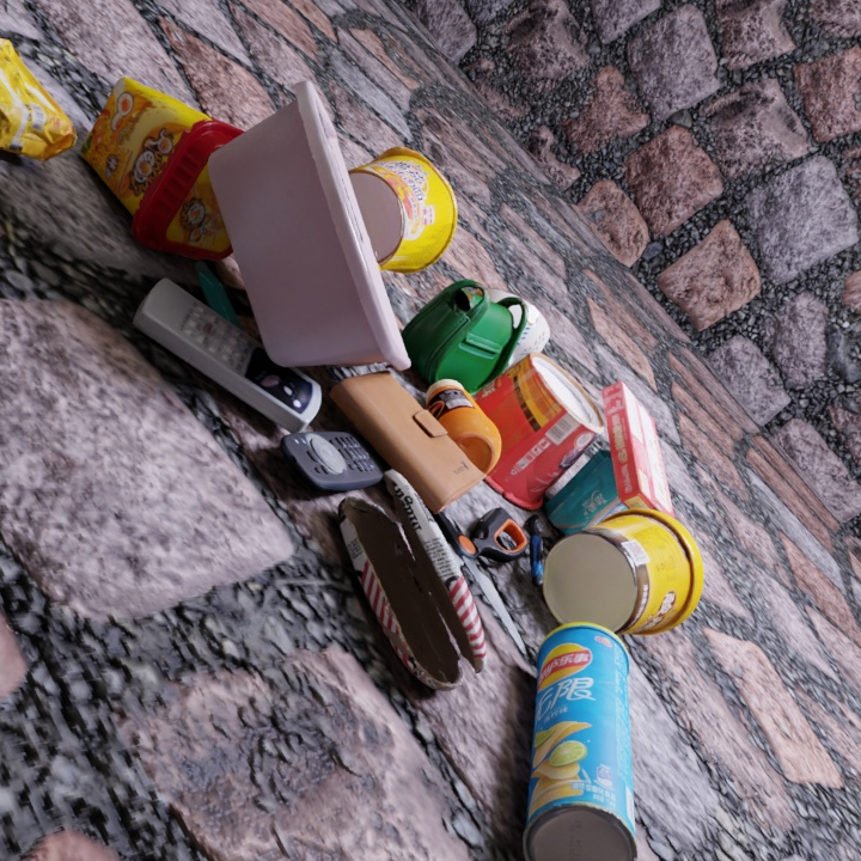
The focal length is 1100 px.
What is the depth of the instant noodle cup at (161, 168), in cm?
90.0
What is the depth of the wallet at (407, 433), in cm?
91.2
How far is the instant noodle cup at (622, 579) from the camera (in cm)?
98.7
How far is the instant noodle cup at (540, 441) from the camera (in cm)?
111.2
